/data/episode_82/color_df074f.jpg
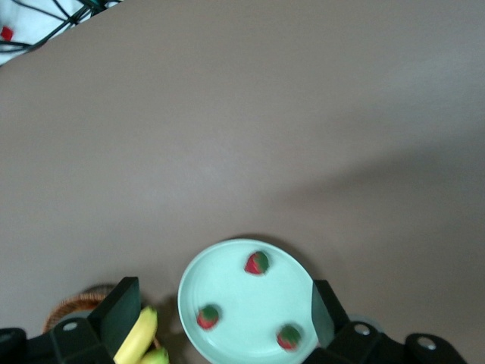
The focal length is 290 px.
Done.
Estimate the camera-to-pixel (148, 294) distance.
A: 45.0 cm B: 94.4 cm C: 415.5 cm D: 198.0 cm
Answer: A
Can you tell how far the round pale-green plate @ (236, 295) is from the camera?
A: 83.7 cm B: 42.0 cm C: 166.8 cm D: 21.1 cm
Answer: B
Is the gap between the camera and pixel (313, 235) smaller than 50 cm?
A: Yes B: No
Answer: A
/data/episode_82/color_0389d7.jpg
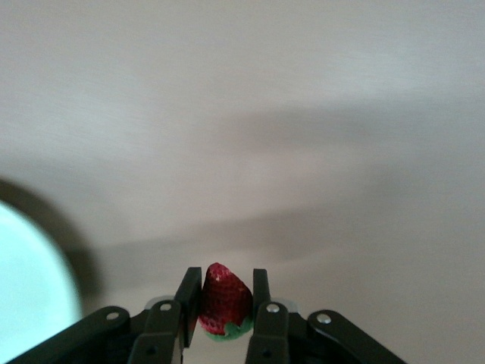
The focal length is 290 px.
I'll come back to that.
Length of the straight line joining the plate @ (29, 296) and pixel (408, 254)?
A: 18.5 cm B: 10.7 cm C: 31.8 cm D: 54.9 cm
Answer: C
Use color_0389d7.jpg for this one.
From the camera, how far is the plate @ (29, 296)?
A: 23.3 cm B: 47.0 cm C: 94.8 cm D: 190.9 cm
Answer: A
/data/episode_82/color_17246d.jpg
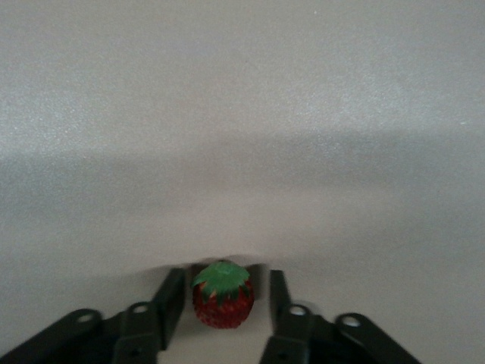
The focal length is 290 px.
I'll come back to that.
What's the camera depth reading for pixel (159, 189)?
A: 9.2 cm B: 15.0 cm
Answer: B
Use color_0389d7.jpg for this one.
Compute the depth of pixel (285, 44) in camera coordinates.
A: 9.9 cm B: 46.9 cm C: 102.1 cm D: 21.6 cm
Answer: D
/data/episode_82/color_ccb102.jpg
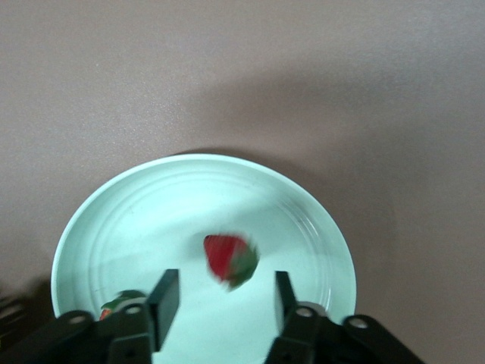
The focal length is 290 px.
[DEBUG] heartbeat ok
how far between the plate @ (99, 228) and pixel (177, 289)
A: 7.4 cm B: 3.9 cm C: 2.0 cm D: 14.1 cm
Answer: A
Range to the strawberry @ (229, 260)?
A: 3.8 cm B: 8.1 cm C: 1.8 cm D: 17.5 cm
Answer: D
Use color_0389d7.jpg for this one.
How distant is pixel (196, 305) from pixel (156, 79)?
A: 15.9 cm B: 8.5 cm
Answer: A
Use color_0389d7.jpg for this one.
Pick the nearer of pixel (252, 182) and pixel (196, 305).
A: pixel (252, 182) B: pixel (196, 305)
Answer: B
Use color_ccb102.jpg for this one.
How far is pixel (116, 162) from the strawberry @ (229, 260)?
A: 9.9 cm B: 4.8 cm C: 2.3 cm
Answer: A
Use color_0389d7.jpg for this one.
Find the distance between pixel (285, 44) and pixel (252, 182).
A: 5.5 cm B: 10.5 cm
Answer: B
